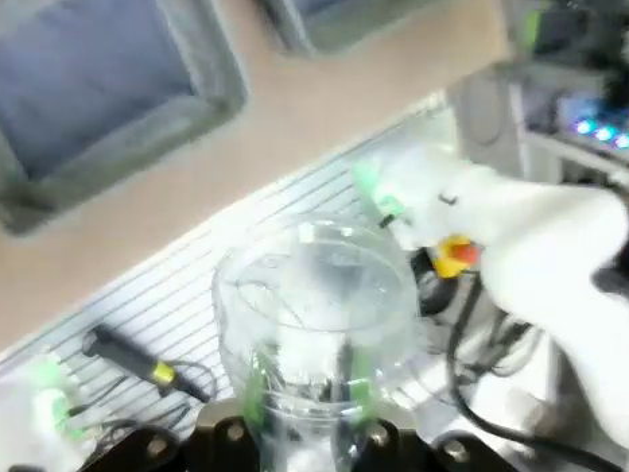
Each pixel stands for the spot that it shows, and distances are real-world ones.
Operator: How much distance lies between the spot at pixel (11,448) and the spot at pixel (235,154), point to point? Tell me briefly.
Robot: Straight line: 0.527 metres.
Operator: If I'm looking through this camera, how far away is the spot at pixel (92,2)? Tell me briefly.
Robot: Looks like 0.421 metres.
Operator: Of the spot at pixel (598,264) and the spot at pixel (500,316), which one is farther from the camera? Tell me briefly.
Robot: Farther: the spot at pixel (500,316)
Operator: Between the spot at pixel (93,432) and the spot at pixel (598,264), how far is it? Tell me briefly.
Robot: They're about 0.818 metres apart.
